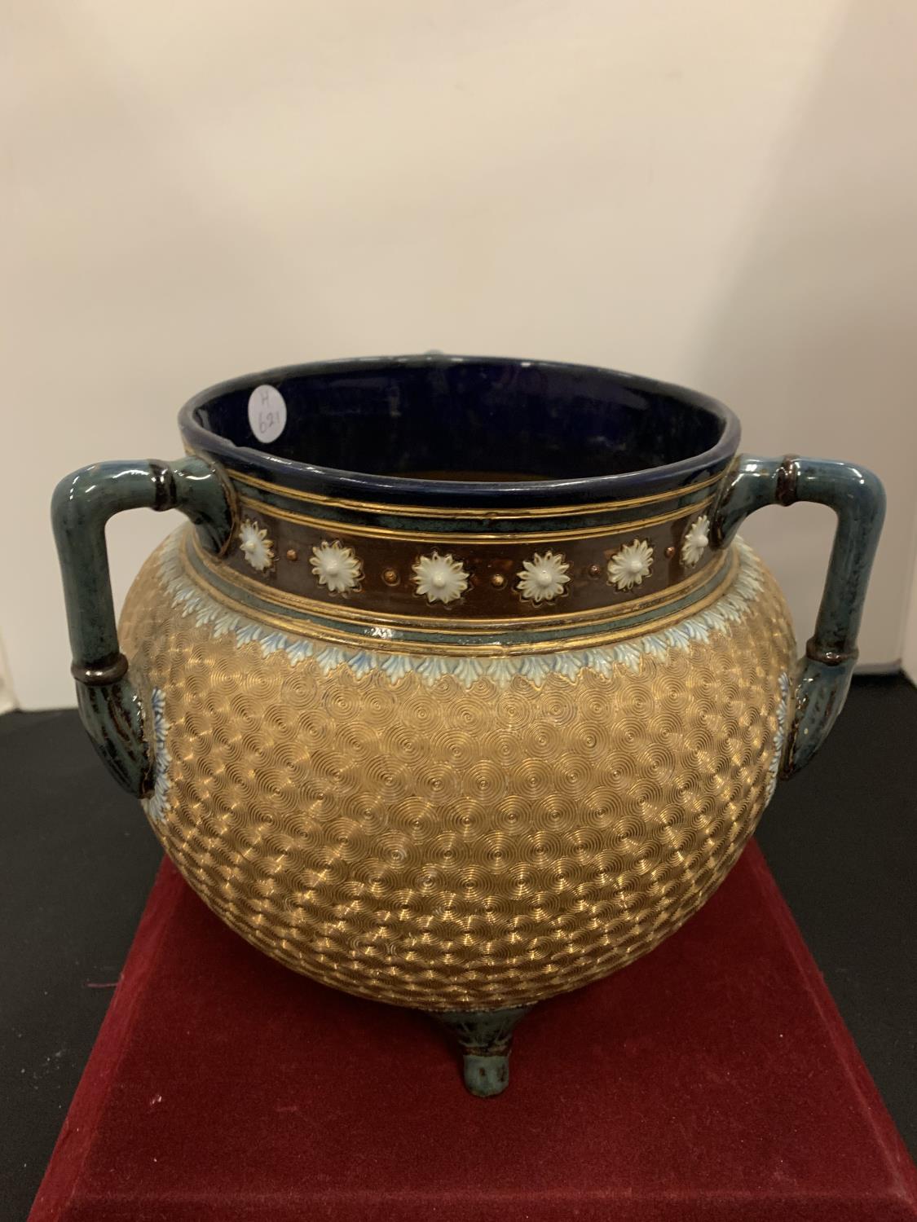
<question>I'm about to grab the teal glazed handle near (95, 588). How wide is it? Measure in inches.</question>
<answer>The width across the teal glazed handle near (95, 588) works out to 1.7 inches.</answer>
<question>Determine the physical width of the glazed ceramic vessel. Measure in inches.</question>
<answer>The glazed ceramic vessel is roughly 8.6 inches across.</answer>
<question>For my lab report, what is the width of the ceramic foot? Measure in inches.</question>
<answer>Measured across, the ceramic foot comes to 0.7 inches.</answer>
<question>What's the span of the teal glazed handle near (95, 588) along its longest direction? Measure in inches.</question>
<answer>The maximum extent of the teal glazed handle near (95, 588) is roughly 3.5 inches.</answer>
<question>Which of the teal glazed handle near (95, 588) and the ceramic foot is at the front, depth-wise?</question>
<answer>Comparing how far the teal glazed handle near (95, 588) and the ceramic foot are from the camera, the nearer is the teal glazed handle.</answer>
